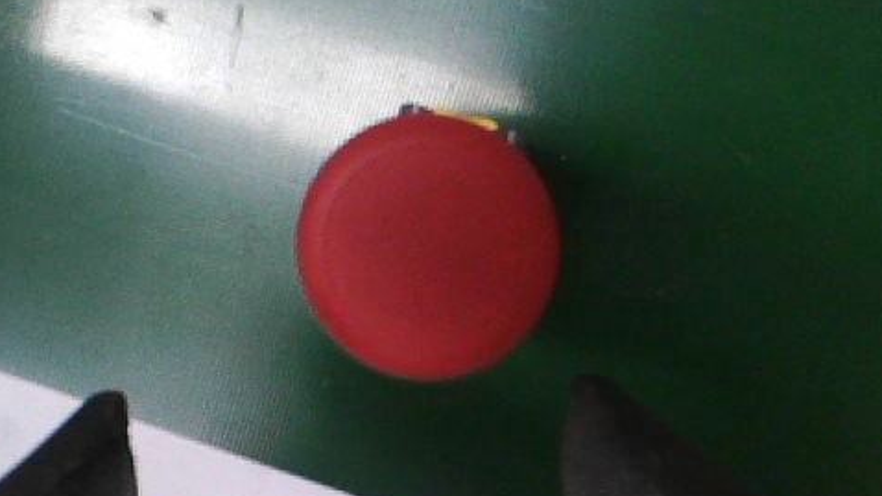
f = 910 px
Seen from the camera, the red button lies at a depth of 0.14 m.
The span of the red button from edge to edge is 0.04 m.
